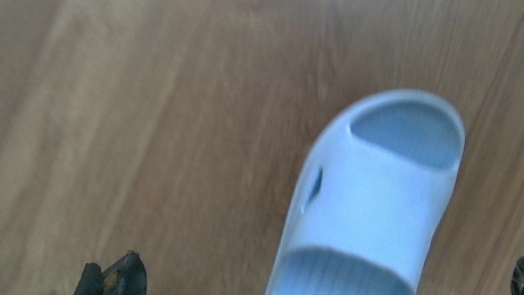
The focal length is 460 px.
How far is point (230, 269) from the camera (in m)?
0.34
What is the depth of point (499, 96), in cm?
33.1
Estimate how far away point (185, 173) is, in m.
0.33
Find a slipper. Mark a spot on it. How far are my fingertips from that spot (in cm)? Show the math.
Where the fingertips would meet: pixel (324, 268), depth ≈ 10.2 cm
Slipper: pixel (374, 186), depth ≈ 29.3 cm
Forward = object depth − fingertip depth = 29.3 − 10.2 = 19.1 cm
Right of the fingertips ≈ 4.9 cm
Down from the fingertips ≈ -1.3 cm
Distance = √(forward² + right² + down²) = √(19.1² + 4.9² + (-1.3)²) = 19.8 cm
